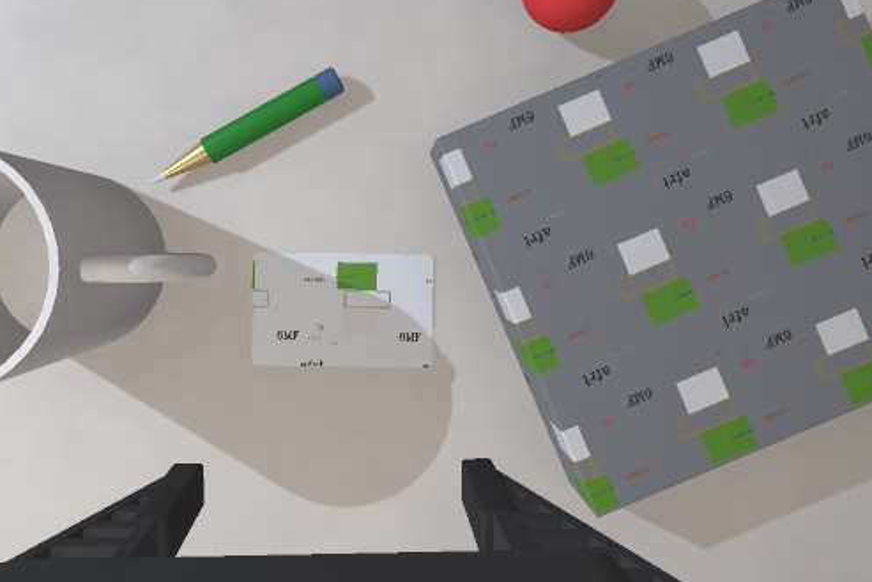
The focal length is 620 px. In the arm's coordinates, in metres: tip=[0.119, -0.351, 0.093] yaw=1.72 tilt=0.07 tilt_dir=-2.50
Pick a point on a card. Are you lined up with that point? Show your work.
Card: at (342, 310)
Spot straight below the gripper: (355, 377)
Offset right in the image ≈ -0.006 m
Offset up in the image ≈ 0.032 m
Image right, in the arm's axes = (cos(yaw), sin(yaw)) = (cos(1.72), sin(1.72)) = (-0.149, 0.989)
Image up, in the arm's axes = (-sin(yaw), cos(yaw)) = (-0.989, -0.149)
Move = offset right × image right + offset up × image up = -0.006 × (-0.149, 0.989) + 0.032 × (-0.989, -0.149) = (-0.031, -0.011) m
New position = tip + move = (0.119, -0.351) + (-0.031, -0.011) = (0.088, -0.362) m
Length of the move = √((-0.031)² + (-0.011)²) = 0.033 m
Lined up (within 0.02 m)? 0.033 ≥ 0.02, so no
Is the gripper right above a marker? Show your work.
Marker: at (257, 122)
Spot straight below the gripper: (355, 377)
Offset right in the image ≈ -0.044 m
Offset up in the image ≈ 0.119 m
Image right, in the arm's axes = (cos(yaw), sin(yaw)) = (cos(1.72), sin(1.72)) = (-0.149, 0.989)
Image up, in the arm's axes = (-sin(yaw), cos(yaw)) = (-0.989, -0.149)
Move = offset right × image right + offset up × image up = -0.044 × (-0.149, 0.989) + 0.119 × (-0.989, -0.149) = (-0.111, -0.061) m
New position = tip + move = (0.119, -0.351) + (-0.111, -0.061) = (0.008, -0.412) m
Length of the move = √((-0.111)² + (-0.061)²) = 0.127 m
Lined up (within 0.02 m)? 0.127 ≥ 0.02, so no
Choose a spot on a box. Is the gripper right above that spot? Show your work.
Box: at (708, 241)
Spot straight below the gripper: (355, 377)
Offset right in the image ≈ 0.147 m
Offset up in the image ≈ 0.063 m
Image right, in the arm's axes = (cos(yaw), sin(yaw)) = (cos(1.72), sin(1.72)) = (-0.149, 0.989)
Image up, in the arm's axes = (-sin(yaw), cos(yaw)) = (-0.989, -0.149)
Move = offset right × image right + offset up × image up = 0.147 × (-0.149, 0.989) + 0.063 × (-0.989, -0.149) = (-0.084, 0.136) m
New position = tip + move = (0.119, -0.351) + (-0.084, 0.136) = (0.035, -0.215) m
Length of the move = √((-0.084)² + 0.136²) = 0.160 m
Lined up (within 0.02 m)? 0.160 ≥ 0.02, so no
